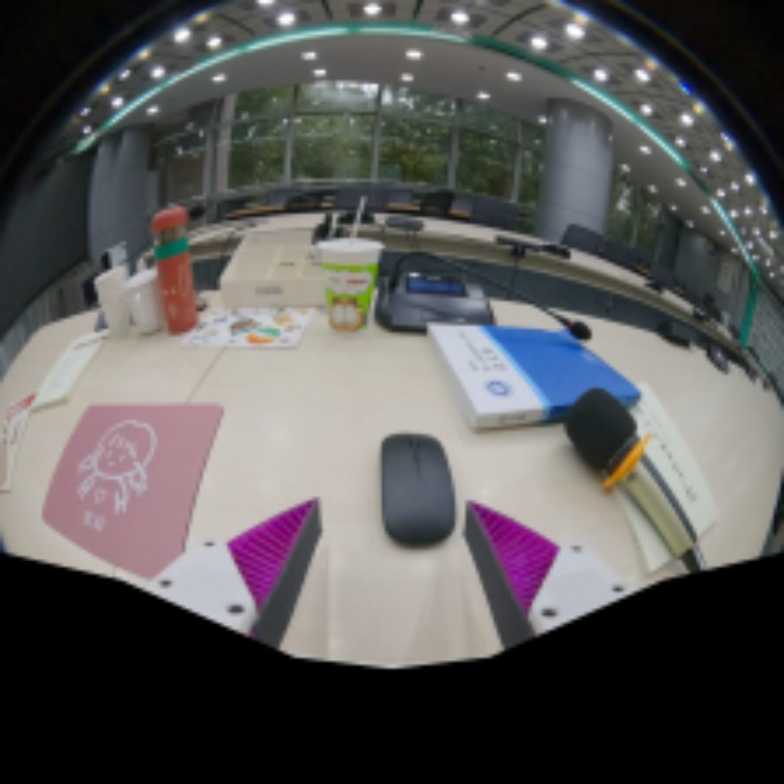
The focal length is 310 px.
**How far would I have to move to get from the small dark oval mouse at column 418, row 495 to the blue book at column 502, row 376 in a straight line?
(a) 0.201 m
(b) 0.416 m**
a

**Width across the small dark oval mouse at column 418, row 495, please.
(a) 0.029 m
(b) 0.054 m**
b

**farther from camera: the small dark oval mouse at column 418, row 495 or the blue book?
(a) the small dark oval mouse
(b) the blue book**
b

